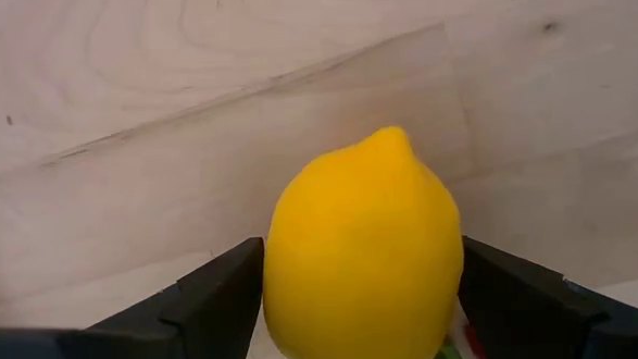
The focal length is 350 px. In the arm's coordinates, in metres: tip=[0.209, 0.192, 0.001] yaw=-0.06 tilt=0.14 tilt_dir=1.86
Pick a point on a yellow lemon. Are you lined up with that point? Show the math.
Yellow lemon: pixel (364, 261)
Where the gripper would land: (355, 257)
Gap right in the image ≈ 0.000 m
Gap up in the image ≈ 0.010 m
Image right, in the arm's axes = (cos(yaw), sin(yaw)) = (cos(-0.06), sin(-0.06)) = (0.998, -0.060)
Image up, in the arm's axes = (-sin(yaw), cos(yaw)) = (0.060, 0.998)
Move = gap right · image right + gap up · image up = 0.000 · (0.998, -0.060) + 0.010 · (0.060, 0.998) = (0.001, 0.010) m
Target = tip + move = (0.209, 0.192) + (0.001, 0.010) = (0.210, 0.202) m
Length of the move = √(0.001² + 0.010²) = 0.010 m
Lined up (within 0.02 m)? 0.010 < 0.02, so yes
